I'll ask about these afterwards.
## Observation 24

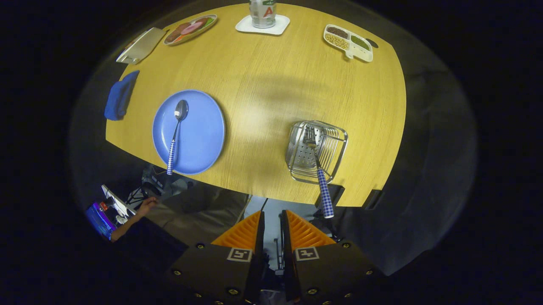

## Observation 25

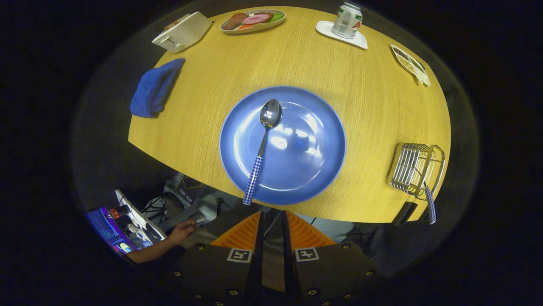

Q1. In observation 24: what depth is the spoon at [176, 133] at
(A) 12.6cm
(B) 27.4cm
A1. (B) 27.4cm

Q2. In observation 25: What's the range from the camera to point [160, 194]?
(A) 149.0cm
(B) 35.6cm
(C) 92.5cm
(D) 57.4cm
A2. (C) 92.5cm

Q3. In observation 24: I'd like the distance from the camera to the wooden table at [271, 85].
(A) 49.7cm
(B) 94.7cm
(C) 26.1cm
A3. (C) 26.1cm

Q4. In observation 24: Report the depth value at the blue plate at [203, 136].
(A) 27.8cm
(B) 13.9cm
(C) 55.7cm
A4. (A) 27.8cm

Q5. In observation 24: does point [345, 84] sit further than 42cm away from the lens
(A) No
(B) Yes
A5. (A) No

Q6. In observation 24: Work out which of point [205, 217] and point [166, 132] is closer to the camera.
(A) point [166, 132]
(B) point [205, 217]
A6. (A) point [166, 132]

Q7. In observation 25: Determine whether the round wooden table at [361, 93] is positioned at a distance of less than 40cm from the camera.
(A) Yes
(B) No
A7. (A) Yes

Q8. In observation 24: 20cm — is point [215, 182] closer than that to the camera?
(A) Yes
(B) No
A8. (B) No

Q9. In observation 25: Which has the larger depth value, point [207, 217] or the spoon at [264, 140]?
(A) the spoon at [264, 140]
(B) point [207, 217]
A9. (B) point [207, 217]

